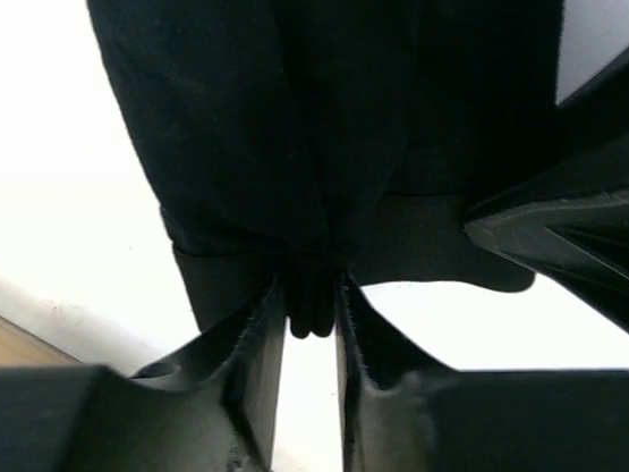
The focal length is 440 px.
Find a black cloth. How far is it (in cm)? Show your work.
Position in the image: (324, 86)
Endpoints: (129, 131), (555, 131)
Size in pixels = 555 − 129 = 426 px
True size ≈ 11.8 cm
Distance from the camera = focal length × true size / size in pixels = 440 × 11.8 / 426 = 12.2 cm
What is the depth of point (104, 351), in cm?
16.0
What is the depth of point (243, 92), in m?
0.107
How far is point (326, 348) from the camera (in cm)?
8.4
